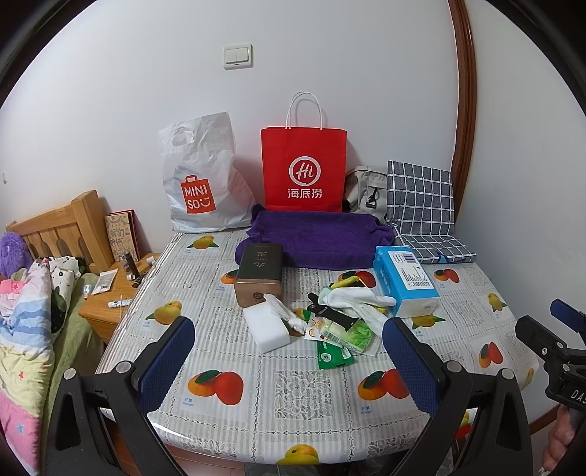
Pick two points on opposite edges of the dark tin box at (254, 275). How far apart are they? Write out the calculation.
True size ≈ 7.7 cm
Opposite edges: (237, 275), (281, 276)
Apparent size = √((281 − 237)² + (276 − 275)²) = 44 px
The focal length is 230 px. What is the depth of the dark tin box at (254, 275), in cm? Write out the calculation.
Distance = focal length × true size / apparent size = 230 × 7.7 / 44 = 40.2 cm
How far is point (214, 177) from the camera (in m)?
0.492
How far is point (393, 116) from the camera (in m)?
0.579
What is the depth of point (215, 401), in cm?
25.0
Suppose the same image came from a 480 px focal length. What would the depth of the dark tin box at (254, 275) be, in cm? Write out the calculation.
Distance = focal length × true size / apparent size = 480 × 7.7 / 44 = 84.0 cm
